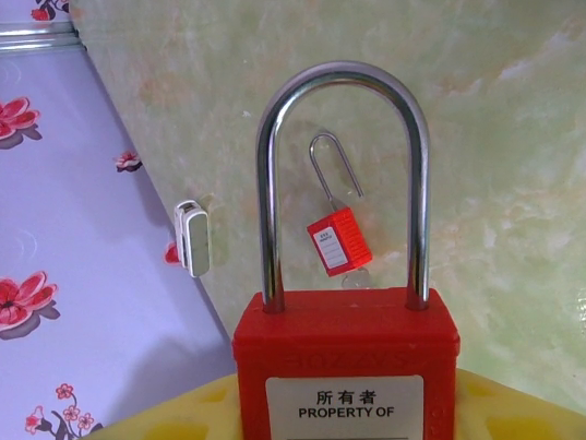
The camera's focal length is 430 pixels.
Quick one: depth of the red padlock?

Approximately 7.0 cm

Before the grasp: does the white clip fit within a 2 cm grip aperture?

No

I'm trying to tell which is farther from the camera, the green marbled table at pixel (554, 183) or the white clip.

The white clip

